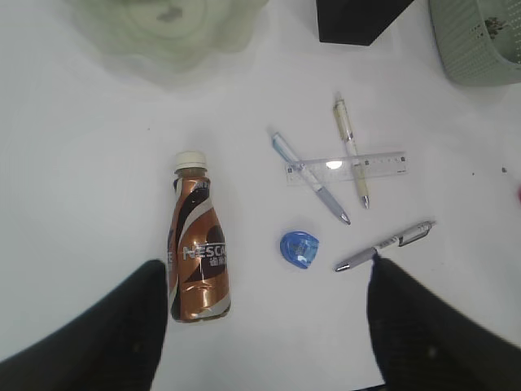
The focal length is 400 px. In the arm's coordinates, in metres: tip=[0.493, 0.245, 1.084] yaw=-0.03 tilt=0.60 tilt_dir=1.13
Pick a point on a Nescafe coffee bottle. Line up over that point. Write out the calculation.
Nescafe coffee bottle: pixel (199, 243)
Going straight down, the gripper lands at: (188, 263)
Offset right in the picture ≈ 0.008 m
Offset up in the picture ≈ 0.017 m
Picture right, in the arm's axes = (cos(yaw), sin(yaw)) = (cos(-0.03), sin(-0.03)) = (1.000, -0.030)
Picture up, in the arm's axes = (-sin(yaw), cos(yaw)) = (0.030, 1.000)
Move = offset right · picture right + offset up · picture up = 0.008 · (1.000, -0.030) + 0.017 · (0.030, 1.000) = (0.009, 0.017) m
New position = tip + move = (0.493, 0.245) + (0.009, 0.017) = (0.502, 0.262) m
Distance to move = √(0.009² + 0.017²) = 0.019 m
Lined up before moving (within 0.02 m)? 0.019 < 0.02, so yes
